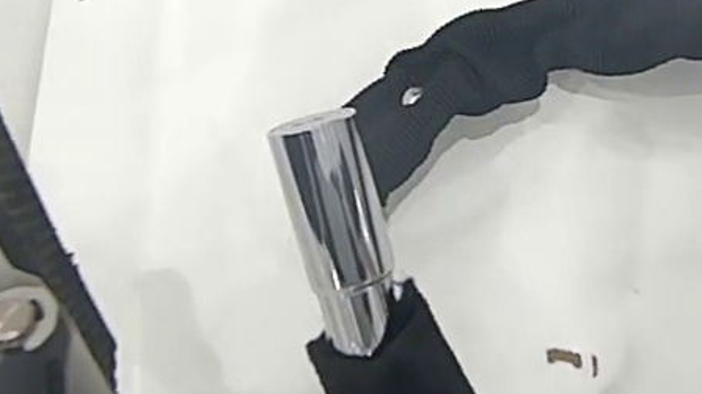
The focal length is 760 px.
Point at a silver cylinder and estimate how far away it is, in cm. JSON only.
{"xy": [321, 157], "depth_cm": 14.7}
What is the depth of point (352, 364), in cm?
15.2
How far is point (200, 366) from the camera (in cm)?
17.6
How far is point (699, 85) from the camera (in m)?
0.200
